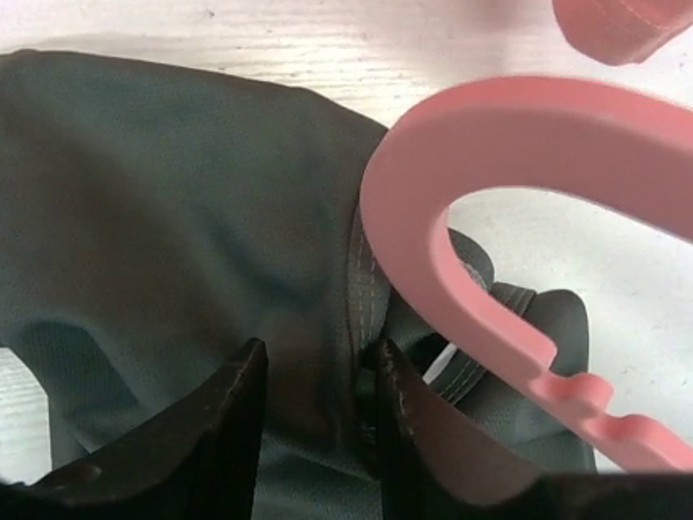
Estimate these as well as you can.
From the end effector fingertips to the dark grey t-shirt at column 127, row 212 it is 68 mm.
